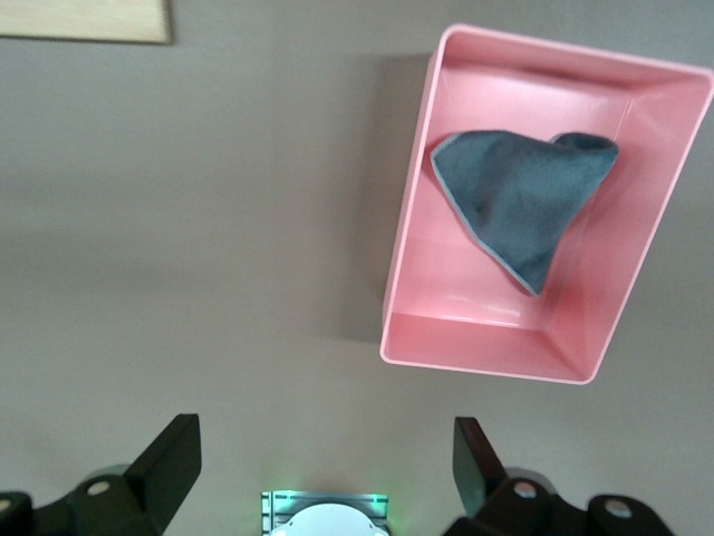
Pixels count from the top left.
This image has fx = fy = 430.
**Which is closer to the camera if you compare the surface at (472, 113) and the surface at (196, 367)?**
The surface at (472, 113)

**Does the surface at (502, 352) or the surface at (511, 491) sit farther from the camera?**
The surface at (502, 352)

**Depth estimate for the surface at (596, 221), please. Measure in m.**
Approx. 0.498 m

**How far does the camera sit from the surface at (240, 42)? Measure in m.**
Approx. 0.435 m

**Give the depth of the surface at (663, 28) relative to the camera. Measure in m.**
Approx. 0.439 m

